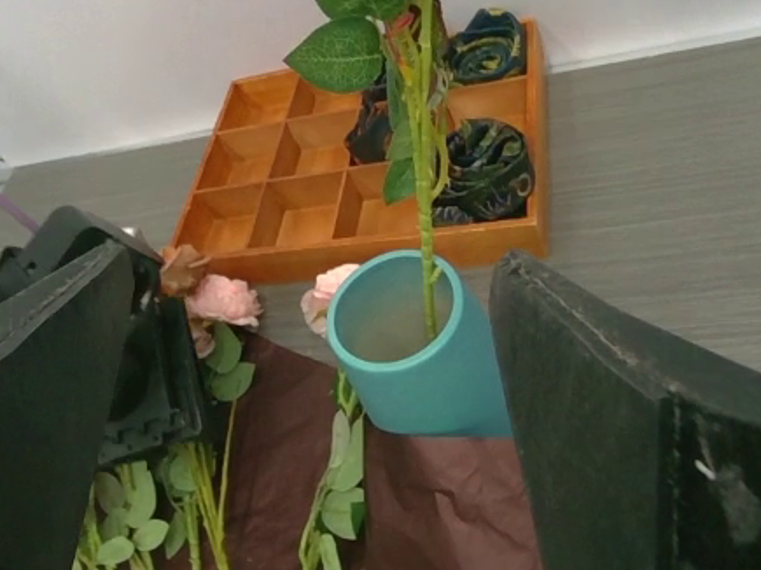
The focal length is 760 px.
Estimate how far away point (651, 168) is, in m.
0.626
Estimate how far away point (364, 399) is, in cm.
37.3
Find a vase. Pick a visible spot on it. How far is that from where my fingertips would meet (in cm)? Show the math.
Where the fingertips would meet: pixel (304, 266), depth ≈ 14.9 cm
Vase: pixel (429, 383), depth ≈ 34.7 cm
Forward = object depth − fingertip depth = 34.7 − 14.9 = 19.8 cm
Right of the fingertips ≈ 5.3 cm
Down from the fingertips ≈ 7.8 cm
Straight-line distance = √(forward² + right² + down²) = √(19.8² + 5.3² + 7.8²) = 21.9 cm
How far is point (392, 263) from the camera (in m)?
0.387
